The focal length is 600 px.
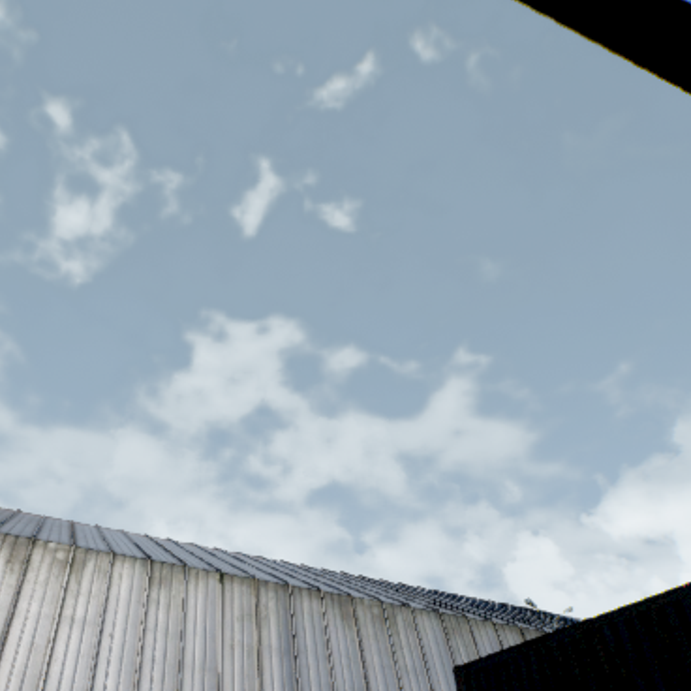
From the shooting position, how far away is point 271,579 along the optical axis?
957 inches

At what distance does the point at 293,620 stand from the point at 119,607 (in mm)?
6734

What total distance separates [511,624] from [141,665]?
57.5 ft

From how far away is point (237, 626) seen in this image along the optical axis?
21195 mm

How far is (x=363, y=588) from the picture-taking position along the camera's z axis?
29741 millimetres

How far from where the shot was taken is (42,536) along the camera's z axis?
21.3 meters

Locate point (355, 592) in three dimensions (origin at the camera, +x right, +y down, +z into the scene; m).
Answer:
(0.40, 11.37, 26.87)

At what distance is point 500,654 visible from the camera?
12.1 metres

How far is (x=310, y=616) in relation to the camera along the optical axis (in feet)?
75.6

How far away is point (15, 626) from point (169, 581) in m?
5.56

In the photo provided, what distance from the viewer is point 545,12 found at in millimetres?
836

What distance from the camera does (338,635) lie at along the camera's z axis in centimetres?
2300

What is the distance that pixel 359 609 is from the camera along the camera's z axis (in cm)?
2450

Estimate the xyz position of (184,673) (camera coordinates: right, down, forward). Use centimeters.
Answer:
(-541, 1112, 1889)

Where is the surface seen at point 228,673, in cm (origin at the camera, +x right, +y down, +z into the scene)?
(-407, 1143, 1962)

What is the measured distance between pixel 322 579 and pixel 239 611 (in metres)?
8.91
